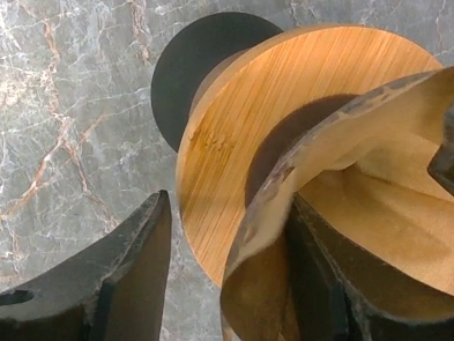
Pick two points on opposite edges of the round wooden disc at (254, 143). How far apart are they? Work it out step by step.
Actual size ≈ 8.0 cm
Edge pixels: (181, 217), (371, 29)
Size in pixels = sqrt((371 - 181)^2 + (217 - 29)^2) = 267 px
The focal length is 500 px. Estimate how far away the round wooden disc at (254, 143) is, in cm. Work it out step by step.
Depth = focal length * actual size / size in pixels = 500 * 8.0 / 267 = 15.0 cm
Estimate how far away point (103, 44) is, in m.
0.27
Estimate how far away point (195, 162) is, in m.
0.15
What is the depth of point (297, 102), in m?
0.15
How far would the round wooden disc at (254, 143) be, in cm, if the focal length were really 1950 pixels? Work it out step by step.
Depth = focal length * actual size / size in pixels = 1950 * 8.0 / 267 = 58.4 cm
